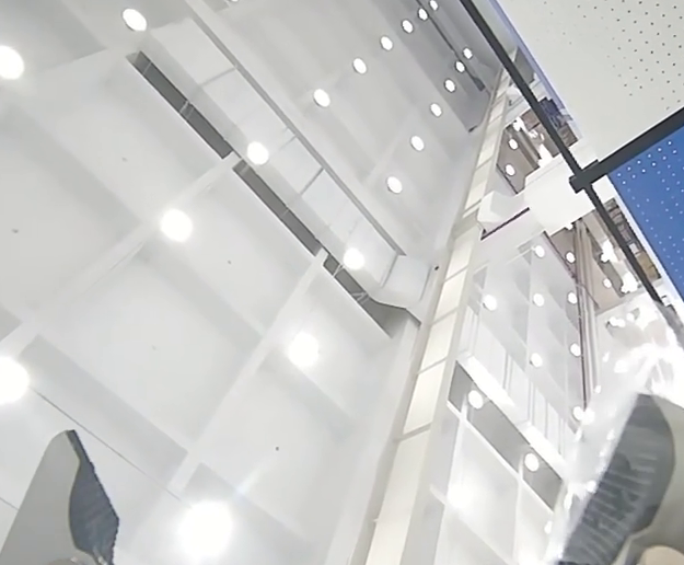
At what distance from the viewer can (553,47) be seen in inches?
79.09

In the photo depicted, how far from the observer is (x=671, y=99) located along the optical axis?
193.7 centimetres

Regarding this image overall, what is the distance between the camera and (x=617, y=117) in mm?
2022

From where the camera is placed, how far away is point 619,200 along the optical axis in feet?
6.99
